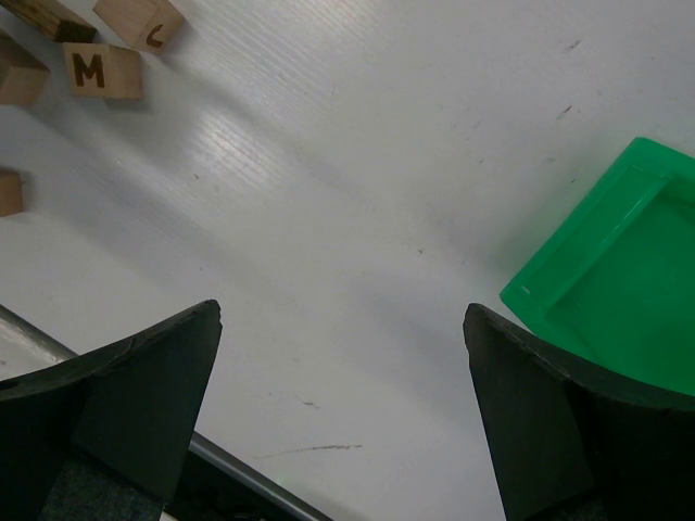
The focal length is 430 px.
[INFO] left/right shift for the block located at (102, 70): Left 0.146 meters.
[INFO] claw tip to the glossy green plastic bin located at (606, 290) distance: 0.222 meters.
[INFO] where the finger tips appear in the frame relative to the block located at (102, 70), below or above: Below.
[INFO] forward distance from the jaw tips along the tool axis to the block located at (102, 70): 0.163 meters.
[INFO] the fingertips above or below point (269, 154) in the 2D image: Below.
